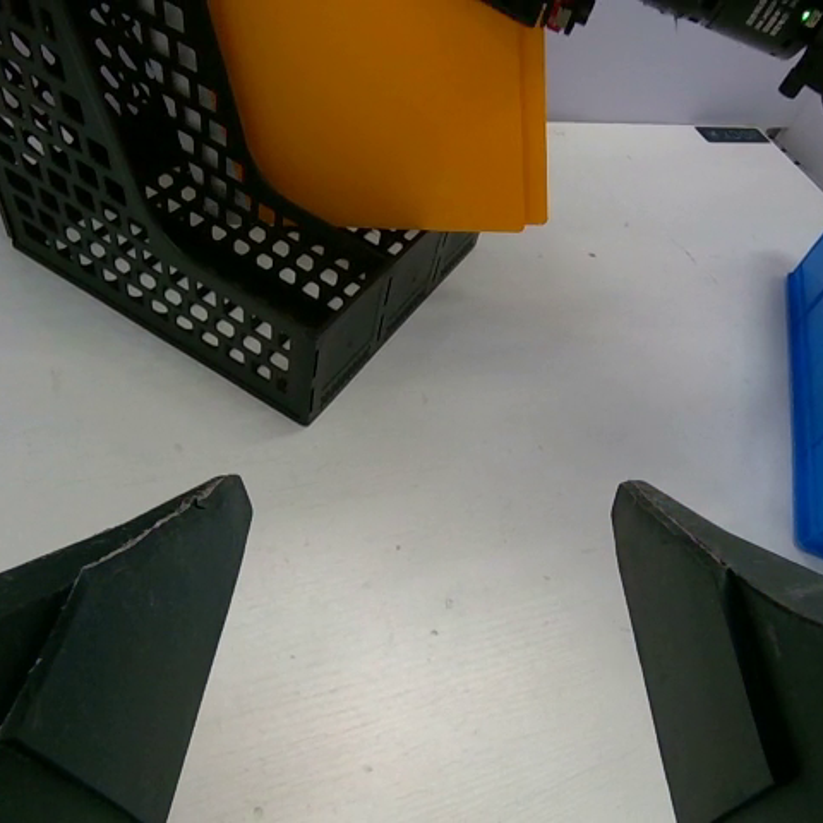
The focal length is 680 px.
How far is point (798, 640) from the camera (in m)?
0.069
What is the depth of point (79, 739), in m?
0.086
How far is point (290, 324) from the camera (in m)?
0.381
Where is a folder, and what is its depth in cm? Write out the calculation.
Location: (393, 112)
Edge pixels: (240, 115), (546, 115)
Size in the image = 546 - 240 = 306 px
Real size ~ 19.1 cm
Distance from the camera = focal length * real size / size in the image = 680 * 19.1 / 306 = 42.4 cm
